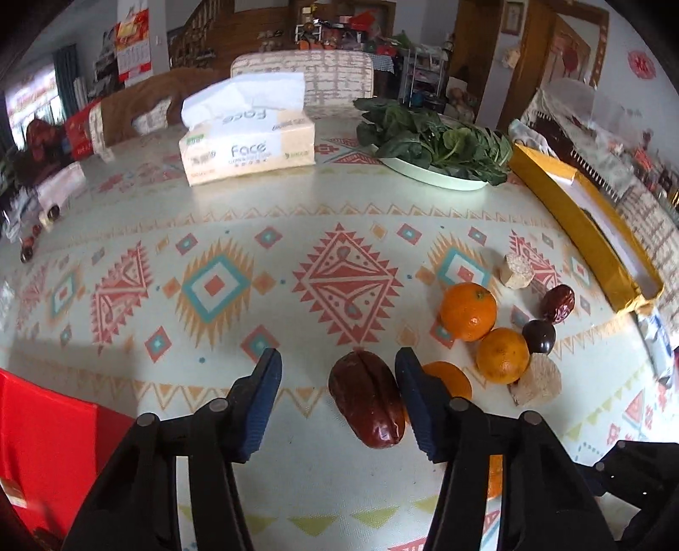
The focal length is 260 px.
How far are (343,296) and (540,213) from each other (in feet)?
0.991

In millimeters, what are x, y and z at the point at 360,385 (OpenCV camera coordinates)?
(9, 43, 106)

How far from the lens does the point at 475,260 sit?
19.6cm

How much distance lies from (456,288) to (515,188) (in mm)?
277

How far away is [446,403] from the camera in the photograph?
0.076 metres

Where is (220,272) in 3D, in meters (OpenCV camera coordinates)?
(-0.084, -0.009, 0.172)

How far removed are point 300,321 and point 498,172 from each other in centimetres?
26.0

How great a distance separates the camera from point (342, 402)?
0.110m

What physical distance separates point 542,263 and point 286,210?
0.254 meters

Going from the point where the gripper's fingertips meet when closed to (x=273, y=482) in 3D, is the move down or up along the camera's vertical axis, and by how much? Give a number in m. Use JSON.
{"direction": "down", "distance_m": 0.062}

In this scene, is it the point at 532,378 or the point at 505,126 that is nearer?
the point at 532,378

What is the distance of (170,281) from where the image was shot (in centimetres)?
16.4

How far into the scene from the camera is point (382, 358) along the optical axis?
5.65 inches

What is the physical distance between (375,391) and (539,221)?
306mm

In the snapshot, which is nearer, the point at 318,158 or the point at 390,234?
the point at 390,234

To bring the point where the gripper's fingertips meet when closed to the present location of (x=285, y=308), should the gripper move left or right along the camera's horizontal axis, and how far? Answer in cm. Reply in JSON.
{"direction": "left", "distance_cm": 3.2}

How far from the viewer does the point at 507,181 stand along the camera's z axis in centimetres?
30.4

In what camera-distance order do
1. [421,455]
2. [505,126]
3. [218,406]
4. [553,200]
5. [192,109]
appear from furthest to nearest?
1. [505,126]
2. [553,200]
3. [192,109]
4. [421,455]
5. [218,406]

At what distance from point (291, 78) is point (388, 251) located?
210 mm

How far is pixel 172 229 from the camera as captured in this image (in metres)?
0.197

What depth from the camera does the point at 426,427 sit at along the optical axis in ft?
0.233

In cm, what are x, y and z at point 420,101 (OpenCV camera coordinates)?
(115.1, -257.9, 286.5)

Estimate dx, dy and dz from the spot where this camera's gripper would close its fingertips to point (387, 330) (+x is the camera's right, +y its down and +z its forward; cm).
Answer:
(2.9, -0.8, 2.3)

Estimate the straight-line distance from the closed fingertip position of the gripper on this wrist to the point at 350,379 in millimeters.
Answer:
22

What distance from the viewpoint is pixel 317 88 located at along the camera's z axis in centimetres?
58.2

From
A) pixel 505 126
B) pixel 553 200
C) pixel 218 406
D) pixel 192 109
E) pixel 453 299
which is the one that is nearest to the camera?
pixel 218 406

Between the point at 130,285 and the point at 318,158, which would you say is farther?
the point at 318,158
